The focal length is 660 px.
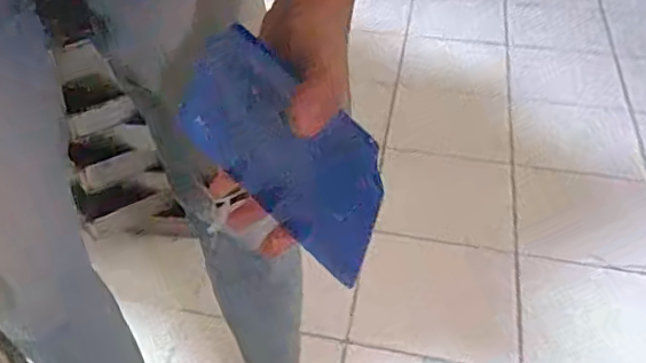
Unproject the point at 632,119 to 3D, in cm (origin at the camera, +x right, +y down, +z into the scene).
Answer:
(78.6, -15.6, 178.7)

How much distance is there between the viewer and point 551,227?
60.51 inches

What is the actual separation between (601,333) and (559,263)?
166 mm

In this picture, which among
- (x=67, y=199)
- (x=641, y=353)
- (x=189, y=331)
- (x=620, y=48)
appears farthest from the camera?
(x=620, y=48)

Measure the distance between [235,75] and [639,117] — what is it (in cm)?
162.1

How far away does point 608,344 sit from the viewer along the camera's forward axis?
1.307m

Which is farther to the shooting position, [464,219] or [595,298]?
[464,219]

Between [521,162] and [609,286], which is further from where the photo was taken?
[521,162]

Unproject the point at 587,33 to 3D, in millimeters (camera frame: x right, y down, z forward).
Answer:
(870, -490, 2317)

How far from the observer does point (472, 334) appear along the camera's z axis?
1.358 metres

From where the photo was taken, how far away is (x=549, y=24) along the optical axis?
96.19 inches

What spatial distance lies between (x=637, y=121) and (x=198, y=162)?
56.08 inches

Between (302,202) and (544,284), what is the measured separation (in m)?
1.119

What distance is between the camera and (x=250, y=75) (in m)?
0.385

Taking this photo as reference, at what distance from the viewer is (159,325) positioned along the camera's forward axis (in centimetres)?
115.1

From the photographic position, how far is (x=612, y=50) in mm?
2127

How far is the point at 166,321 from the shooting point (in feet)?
3.786

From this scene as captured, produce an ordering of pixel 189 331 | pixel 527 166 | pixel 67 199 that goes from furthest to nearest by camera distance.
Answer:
pixel 527 166, pixel 189 331, pixel 67 199

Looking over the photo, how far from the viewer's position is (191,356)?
112.4 cm

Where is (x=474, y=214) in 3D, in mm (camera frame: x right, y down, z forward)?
(361, 82, 1635)

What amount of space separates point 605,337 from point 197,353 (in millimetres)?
781

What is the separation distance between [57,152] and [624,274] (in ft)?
3.633

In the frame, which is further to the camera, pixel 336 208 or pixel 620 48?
pixel 620 48
